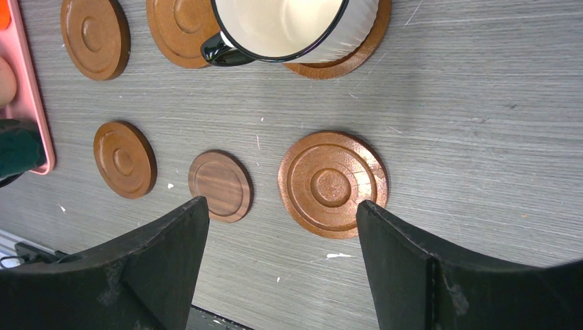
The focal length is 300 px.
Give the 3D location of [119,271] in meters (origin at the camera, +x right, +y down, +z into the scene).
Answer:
(-0.040, 0.024, 0.070)

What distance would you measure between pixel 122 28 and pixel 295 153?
25.1 centimetres

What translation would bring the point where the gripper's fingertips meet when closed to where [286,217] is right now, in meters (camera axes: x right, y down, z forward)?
(0.001, 0.037, 0.183)

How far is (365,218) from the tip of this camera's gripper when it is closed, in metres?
0.041

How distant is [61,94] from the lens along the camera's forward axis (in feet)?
1.419

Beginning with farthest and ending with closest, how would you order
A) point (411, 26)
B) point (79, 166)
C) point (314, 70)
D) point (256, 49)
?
point (79, 166)
point (314, 70)
point (411, 26)
point (256, 49)

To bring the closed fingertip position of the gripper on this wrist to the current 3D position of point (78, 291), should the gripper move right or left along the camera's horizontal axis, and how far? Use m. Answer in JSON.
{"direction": "left", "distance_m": 0.037}

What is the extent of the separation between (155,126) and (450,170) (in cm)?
33.5

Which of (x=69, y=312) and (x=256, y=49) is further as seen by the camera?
(x=256, y=49)

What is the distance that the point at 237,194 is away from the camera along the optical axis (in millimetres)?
343

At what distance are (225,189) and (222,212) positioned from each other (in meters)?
0.032

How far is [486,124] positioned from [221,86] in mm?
248

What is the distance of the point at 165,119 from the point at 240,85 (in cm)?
11.9

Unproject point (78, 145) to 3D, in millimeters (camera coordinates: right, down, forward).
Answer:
(-320, -36, 451)

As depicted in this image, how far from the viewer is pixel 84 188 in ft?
1.569

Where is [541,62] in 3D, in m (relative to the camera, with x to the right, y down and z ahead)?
(0.178, -0.074, 0.206)

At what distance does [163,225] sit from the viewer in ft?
0.340

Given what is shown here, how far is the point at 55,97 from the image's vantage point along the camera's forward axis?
44.1 cm

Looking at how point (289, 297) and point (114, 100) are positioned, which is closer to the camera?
point (289, 297)

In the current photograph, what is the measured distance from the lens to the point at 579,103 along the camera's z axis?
204 mm

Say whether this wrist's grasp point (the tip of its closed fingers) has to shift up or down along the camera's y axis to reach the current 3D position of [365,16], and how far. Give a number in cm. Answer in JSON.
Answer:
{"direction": "up", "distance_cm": 12.0}

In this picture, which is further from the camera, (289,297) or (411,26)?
(289,297)

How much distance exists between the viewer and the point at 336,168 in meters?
0.284

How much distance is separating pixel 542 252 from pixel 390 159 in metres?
0.140

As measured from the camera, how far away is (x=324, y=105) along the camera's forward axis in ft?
0.913

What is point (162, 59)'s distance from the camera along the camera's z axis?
1.112ft

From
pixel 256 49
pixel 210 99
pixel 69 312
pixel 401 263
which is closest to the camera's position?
pixel 69 312
